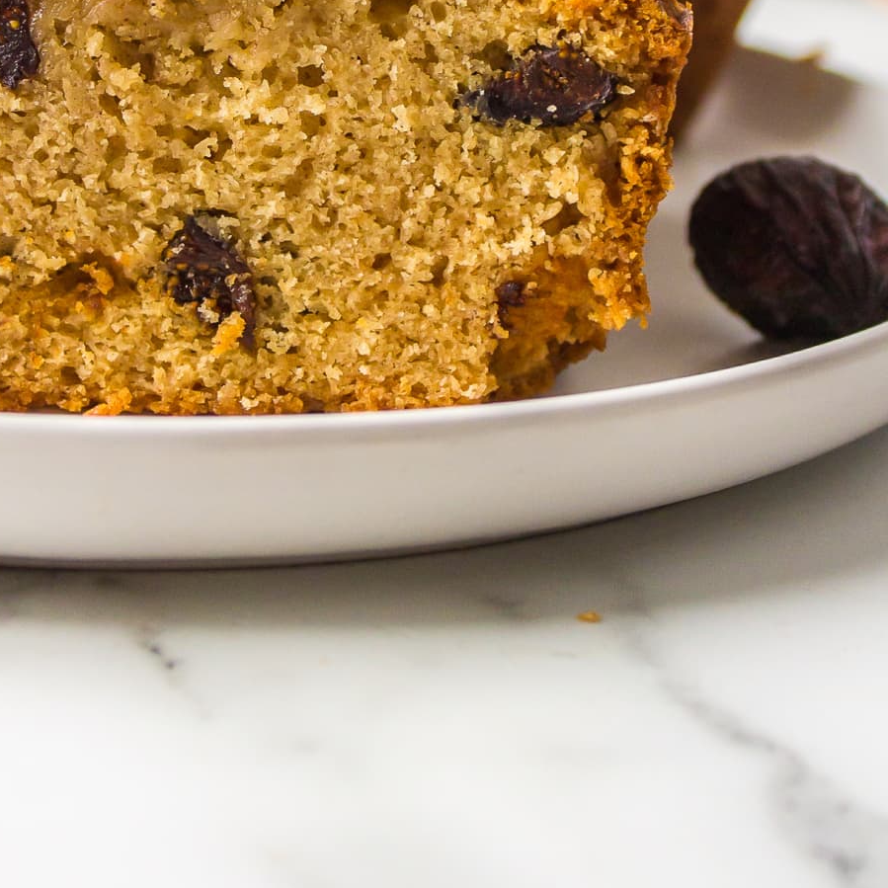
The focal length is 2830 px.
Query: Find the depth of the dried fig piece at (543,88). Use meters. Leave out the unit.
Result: 0.286
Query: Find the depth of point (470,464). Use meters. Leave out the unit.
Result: 0.263
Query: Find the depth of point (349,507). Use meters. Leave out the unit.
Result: 0.263
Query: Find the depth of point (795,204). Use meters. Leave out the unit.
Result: 0.305
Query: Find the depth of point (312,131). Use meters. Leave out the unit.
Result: 0.288
